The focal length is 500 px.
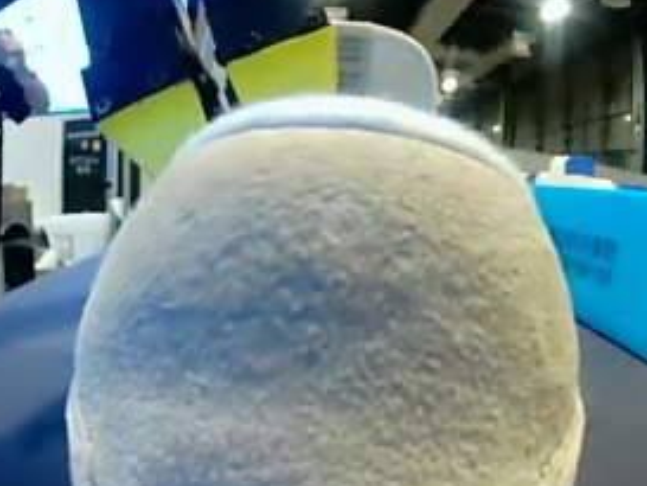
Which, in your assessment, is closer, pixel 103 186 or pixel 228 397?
pixel 228 397

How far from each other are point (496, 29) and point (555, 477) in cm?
772.8

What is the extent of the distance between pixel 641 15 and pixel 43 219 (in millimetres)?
7612

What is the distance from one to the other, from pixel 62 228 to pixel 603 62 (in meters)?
6.914

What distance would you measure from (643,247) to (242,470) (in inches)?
16.85

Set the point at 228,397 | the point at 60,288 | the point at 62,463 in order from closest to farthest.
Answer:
the point at 228,397
the point at 62,463
the point at 60,288

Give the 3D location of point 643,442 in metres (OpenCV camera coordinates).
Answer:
(0.178, 0.100, 0.217)

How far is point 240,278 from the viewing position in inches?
2.16

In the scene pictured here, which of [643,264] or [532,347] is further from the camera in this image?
[643,264]

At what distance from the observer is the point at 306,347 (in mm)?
53

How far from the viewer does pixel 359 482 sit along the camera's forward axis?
0.048m

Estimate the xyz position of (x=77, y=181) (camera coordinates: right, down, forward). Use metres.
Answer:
(-2.431, -0.706, 4.550)

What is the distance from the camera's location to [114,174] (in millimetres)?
4502

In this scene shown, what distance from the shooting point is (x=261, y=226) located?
0.056 m

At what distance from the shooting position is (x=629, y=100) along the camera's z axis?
556.8cm

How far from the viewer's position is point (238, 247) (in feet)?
0.183

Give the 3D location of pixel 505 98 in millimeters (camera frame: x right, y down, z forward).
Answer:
(2656, -2237, 6884)

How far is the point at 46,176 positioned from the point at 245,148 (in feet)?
16.858

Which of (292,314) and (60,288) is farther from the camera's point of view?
(60,288)

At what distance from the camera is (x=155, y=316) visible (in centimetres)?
5.6

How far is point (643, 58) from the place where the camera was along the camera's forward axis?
5.381 meters

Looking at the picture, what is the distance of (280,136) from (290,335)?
0.96 inches

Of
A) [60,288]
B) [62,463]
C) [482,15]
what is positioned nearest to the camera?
[62,463]
